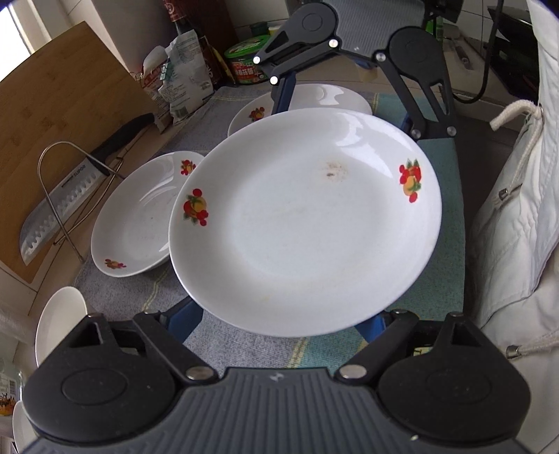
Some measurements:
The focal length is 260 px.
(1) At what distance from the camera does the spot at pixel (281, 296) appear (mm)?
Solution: 143 mm
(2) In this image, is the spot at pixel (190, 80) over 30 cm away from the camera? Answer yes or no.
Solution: Yes
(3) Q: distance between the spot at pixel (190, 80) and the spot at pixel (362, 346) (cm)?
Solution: 49.2 cm
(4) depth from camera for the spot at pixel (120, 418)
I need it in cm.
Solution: 3.8 cm
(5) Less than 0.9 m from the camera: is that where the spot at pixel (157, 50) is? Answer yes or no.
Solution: Yes
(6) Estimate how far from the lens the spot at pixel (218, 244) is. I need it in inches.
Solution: 6.9 in
